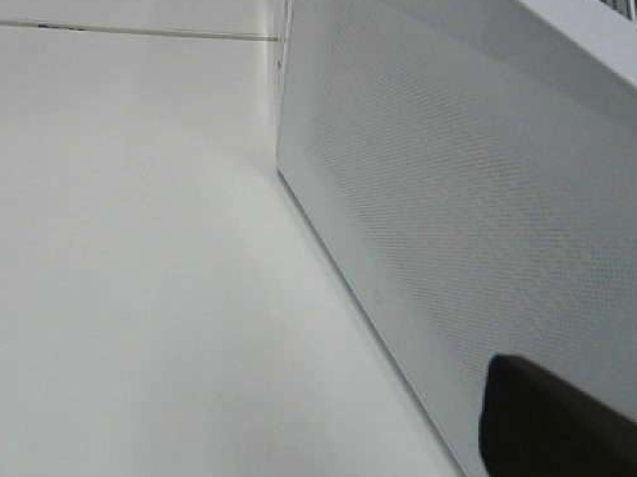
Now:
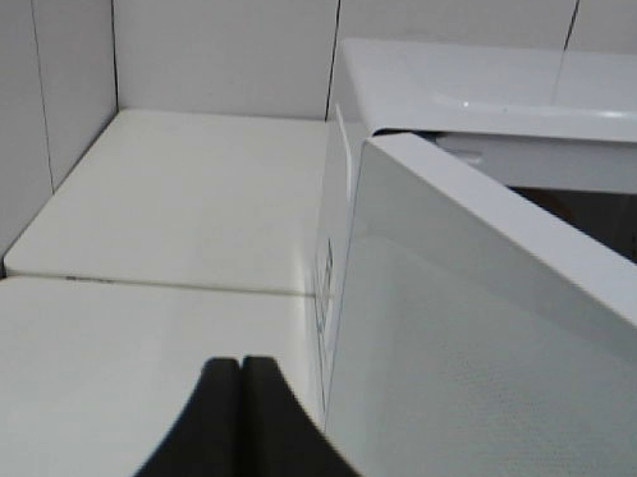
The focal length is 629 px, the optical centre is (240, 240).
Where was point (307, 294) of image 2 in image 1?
[270, 38]
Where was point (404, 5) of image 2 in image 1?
out of view
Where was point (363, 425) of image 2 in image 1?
[309, 130]
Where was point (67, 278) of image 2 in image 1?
[38, 25]
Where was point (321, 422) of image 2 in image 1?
[278, 143]
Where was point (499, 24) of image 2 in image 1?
out of view
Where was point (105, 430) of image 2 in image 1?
[92, 152]
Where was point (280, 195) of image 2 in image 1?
out of view
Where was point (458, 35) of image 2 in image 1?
out of view
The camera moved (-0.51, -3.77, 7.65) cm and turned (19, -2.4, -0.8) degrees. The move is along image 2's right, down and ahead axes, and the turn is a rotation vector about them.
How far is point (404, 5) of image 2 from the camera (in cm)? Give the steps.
Match in image 1: out of view, so can't triangulate
Estimated depth ~ 96.8 cm
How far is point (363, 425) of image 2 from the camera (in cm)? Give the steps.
Match in image 1: (309, 130)
Lens distortion: small
Corrected for the turn = (309, 130) rotated by (-19, 2.4, 0.8) degrees = (336, 342)
Disparity in y = 342 - 425 = -83 px
Pixels from centre = 342 - 240 = 102 px
Depth = (focal length * move down - pixels from centre * move ahead) / disparity = (629 * (-3.77) - 102 * 7.65) / (-83) = (-2371.33 - 780.3) / (-83) = -3151.63 / (-83) = 38.0 cm
